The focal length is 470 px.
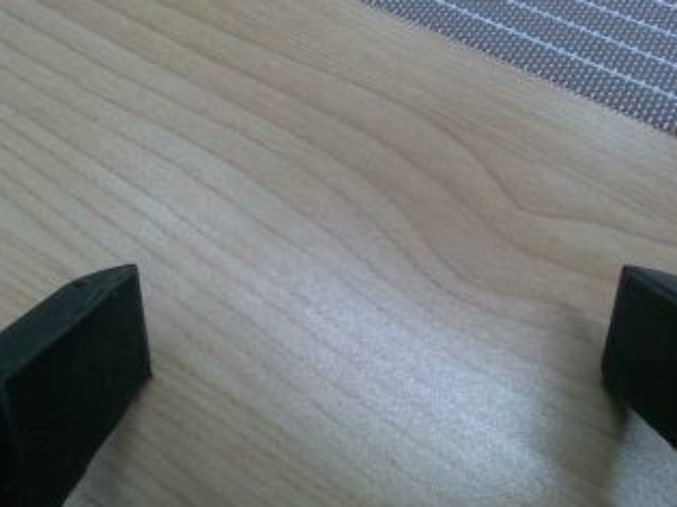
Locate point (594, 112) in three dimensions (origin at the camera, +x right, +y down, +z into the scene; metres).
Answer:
(0.069, -0.038, 0.127)

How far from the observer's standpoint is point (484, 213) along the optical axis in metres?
0.11

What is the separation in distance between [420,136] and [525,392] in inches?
2.65

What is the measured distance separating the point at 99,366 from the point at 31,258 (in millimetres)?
53

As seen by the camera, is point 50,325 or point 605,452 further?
point 605,452

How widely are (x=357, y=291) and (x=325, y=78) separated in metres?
0.07

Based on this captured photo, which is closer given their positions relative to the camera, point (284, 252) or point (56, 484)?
point (56, 484)

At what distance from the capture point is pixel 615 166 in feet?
0.39

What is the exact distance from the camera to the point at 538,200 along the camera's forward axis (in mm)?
114

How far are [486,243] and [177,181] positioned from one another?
0.08m

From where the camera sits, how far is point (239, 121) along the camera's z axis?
0.12m

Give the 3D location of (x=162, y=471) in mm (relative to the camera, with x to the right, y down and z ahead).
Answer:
(-33, 41, 87)

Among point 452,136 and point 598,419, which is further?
point 452,136

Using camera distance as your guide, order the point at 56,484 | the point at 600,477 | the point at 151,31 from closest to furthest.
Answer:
the point at 56,484
the point at 600,477
the point at 151,31

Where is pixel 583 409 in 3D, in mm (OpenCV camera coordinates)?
(48, 31, 92)

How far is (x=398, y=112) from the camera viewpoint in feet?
0.41

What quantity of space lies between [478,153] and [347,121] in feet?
0.12

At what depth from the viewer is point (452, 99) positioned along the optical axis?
129 mm

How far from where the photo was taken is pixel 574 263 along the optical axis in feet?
0.35

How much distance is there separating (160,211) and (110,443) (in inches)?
2.06

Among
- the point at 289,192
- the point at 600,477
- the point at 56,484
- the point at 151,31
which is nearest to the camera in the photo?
the point at 56,484

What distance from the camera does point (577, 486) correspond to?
3.39 inches

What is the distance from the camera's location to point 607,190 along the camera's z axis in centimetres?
11.6
